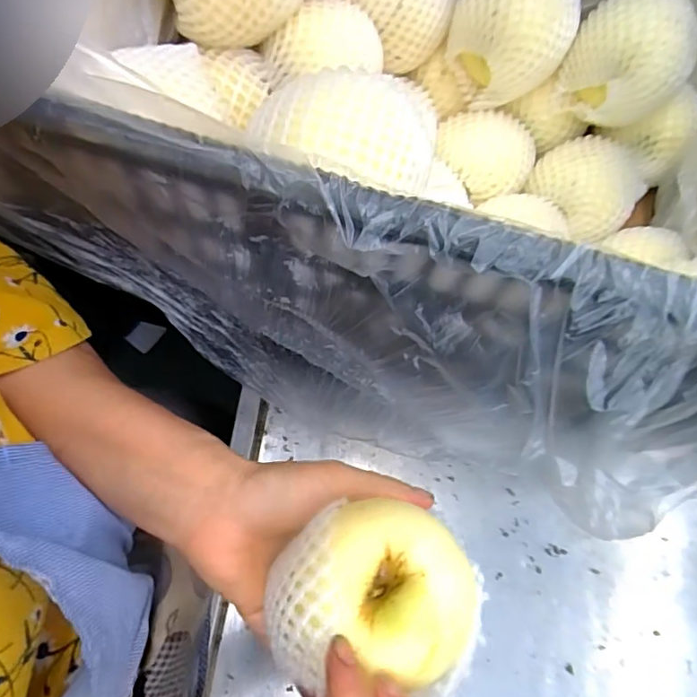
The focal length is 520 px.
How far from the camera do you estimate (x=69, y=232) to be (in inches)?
11.81

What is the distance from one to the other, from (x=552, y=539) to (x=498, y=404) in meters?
0.264

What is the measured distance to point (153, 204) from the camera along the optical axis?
0.280 meters

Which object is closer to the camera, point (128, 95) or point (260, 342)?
point (128, 95)

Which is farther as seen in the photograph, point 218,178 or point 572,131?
point 572,131

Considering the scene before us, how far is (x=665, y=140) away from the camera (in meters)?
0.443

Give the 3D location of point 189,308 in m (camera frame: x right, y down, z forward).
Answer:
(-0.105, -0.026, 0.342)

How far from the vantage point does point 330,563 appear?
8.61 inches

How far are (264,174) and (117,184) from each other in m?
0.106

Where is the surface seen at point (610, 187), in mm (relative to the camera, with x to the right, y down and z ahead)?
(208, -127, 420)

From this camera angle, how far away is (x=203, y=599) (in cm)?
35.5

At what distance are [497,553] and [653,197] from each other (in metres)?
0.349

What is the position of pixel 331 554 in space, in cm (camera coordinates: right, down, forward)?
(-0.8, 9.0, 22.1)

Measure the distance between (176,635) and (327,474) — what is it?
170mm

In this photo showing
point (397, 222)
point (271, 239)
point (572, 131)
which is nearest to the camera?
point (397, 222)

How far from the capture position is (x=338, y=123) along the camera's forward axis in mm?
250

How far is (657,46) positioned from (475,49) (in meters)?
0.123

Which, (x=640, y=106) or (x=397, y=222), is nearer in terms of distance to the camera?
(x=397, y=222)

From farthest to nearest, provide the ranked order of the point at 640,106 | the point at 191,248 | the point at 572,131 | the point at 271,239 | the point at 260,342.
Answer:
the point at 572,131, the point at 640,106, the point at 260,342, the point at 191,248, the point at 271,239

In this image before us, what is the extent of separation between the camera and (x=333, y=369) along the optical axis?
31.1 cm

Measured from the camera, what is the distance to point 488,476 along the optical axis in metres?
0.465

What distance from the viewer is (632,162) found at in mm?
445

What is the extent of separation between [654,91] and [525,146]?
3.70 inches
